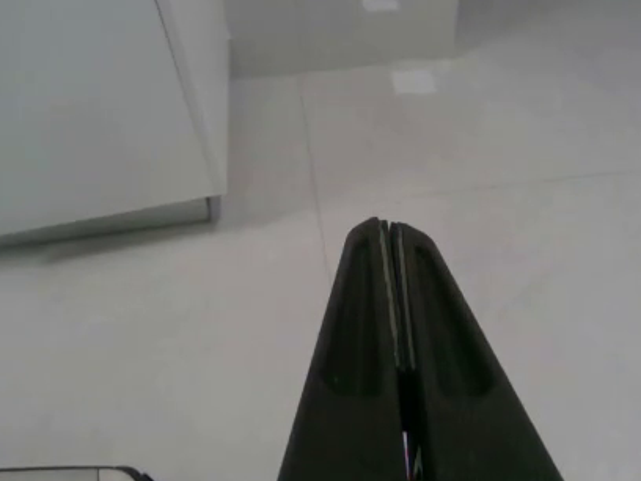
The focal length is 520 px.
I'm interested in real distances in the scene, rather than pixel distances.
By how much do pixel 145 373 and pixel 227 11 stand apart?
2.622 feet

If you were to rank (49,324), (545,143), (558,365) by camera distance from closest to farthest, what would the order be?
(558,365) < (49,324) < (545,143)

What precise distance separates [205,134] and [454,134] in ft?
1.780

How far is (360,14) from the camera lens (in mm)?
1170

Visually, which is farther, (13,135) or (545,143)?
(545,143)

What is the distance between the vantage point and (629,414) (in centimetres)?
66.1

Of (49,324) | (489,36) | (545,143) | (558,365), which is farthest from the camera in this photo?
(489,36)

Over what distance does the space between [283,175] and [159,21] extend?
42.6 cm

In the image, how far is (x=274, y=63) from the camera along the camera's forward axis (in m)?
1.239

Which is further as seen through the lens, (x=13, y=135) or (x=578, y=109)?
(x=578, y=109)

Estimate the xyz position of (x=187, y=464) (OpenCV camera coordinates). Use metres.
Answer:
(-0.176, 0.300, 0.680)

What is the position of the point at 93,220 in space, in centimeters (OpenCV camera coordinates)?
(-41.3, -3.6, 95.2)

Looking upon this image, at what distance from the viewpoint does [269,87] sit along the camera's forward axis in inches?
47.97

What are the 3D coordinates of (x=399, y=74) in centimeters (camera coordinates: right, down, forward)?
(19.2, -39.6, 120.8)

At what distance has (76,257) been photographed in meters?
0.939

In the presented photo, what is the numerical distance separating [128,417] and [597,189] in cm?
89.4

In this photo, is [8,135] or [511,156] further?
[511,156]

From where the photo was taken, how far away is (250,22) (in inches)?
45.84

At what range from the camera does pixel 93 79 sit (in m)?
0.689

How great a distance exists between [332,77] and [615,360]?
861 mm

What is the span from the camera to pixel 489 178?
966 mm

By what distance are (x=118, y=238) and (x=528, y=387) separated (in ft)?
2.452

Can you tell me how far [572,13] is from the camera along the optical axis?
1330 mm
